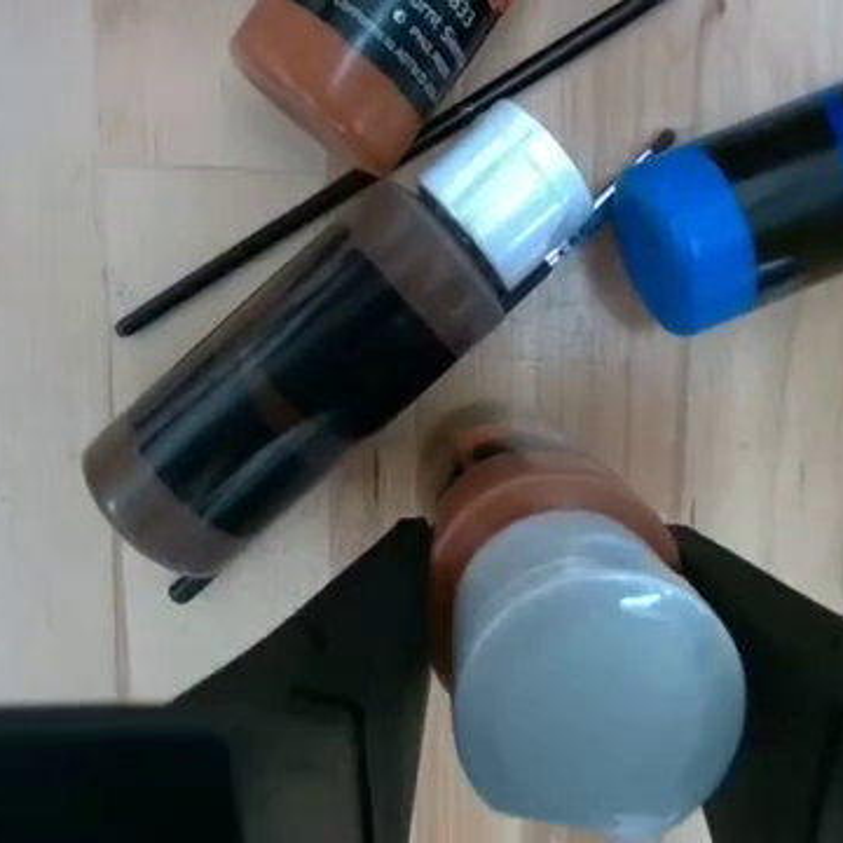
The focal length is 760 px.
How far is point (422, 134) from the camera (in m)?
0.151
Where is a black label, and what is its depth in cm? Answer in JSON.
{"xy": [417, 36], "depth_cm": 12.3}
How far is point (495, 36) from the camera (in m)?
0.150
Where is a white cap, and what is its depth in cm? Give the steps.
Position in the image: (506, 183)
Opposite edges: (464, 137), (558, 245)
Size in pixels = √((558 - 464)² + (245 - 137)²) = 143 px
True size ≈ 2.4 cm
Distance = focal length × true size / size in pixels = 760 × 2.4 / 143 = 12.8 cm
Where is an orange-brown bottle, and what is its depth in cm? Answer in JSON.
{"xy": [357, 62], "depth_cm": 12.1}
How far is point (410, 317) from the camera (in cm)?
12.6
